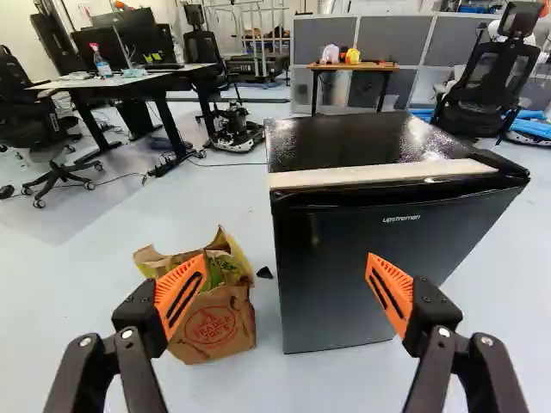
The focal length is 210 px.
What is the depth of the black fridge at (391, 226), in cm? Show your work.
Real size ≈ 43.5 cm
Opposite edges: (274, 237), (499, 217)
Size in pixels = √((499 − 274)² + (237 − 217)²) = 226 px
Depth = focal length × real size / size in pixels = 210 × 43.5 / 226 = 40.4 cm
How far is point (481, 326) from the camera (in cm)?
86.0
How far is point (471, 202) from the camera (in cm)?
35.1
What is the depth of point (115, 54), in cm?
153.6
